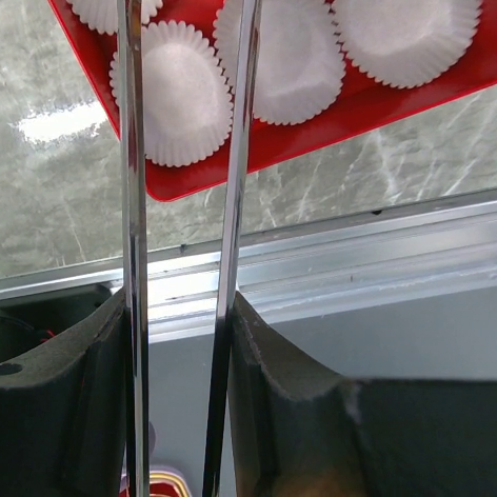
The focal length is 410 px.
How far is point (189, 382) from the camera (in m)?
0.418
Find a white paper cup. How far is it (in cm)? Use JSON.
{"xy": [404, 38], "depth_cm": 24.4}
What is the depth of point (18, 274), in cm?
34.0
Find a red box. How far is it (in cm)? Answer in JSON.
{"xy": [366, 104], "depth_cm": 23.8}
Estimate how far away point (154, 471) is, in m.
0.490
